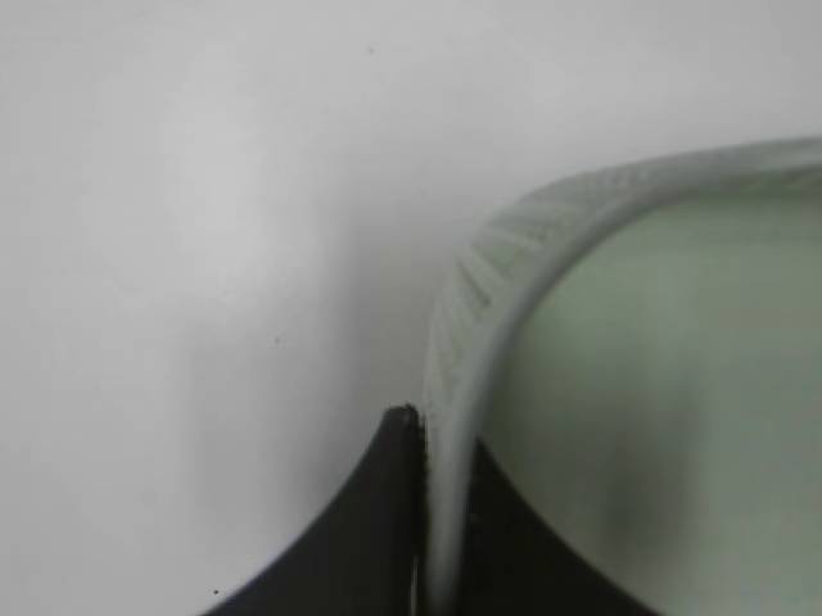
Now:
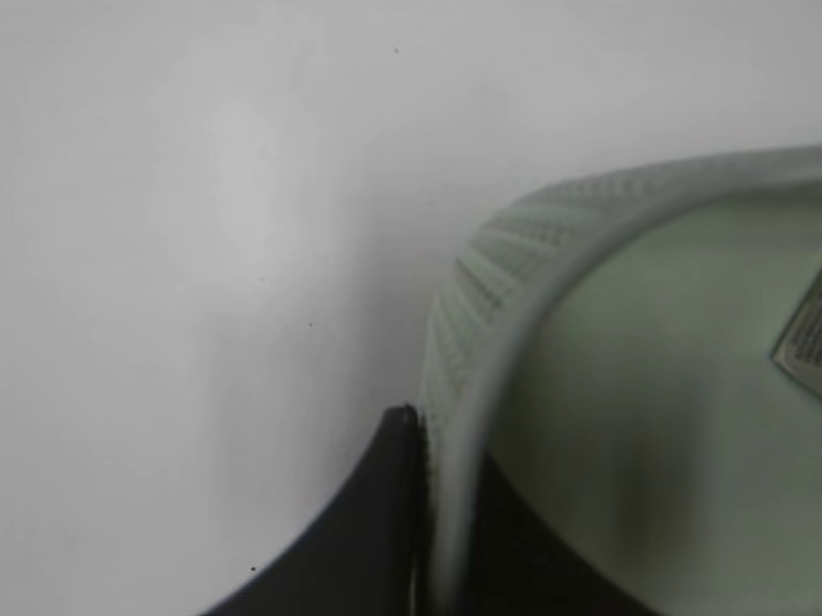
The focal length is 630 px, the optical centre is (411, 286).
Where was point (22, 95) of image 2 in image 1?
out of view
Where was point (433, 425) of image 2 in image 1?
on the gripper
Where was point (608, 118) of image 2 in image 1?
[607, 129]
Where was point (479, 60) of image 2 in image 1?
[471, 64]
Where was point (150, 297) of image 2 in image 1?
[111, 314]
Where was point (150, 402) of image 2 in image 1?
[111, 427]
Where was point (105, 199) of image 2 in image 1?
[62, 208]
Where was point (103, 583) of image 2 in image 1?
out of view
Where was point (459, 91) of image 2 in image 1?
[449, 97]
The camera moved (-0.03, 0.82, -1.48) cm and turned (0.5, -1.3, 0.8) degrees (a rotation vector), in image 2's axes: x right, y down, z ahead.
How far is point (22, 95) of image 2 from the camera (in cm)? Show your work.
In image 1: out of view, so can't triangulate
Depth by eye ≈ 19.9 cm
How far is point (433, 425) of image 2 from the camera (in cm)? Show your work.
In image 1: it moves with the camera, so can't triangulate
Depth by eye ≈ 11.1 cm
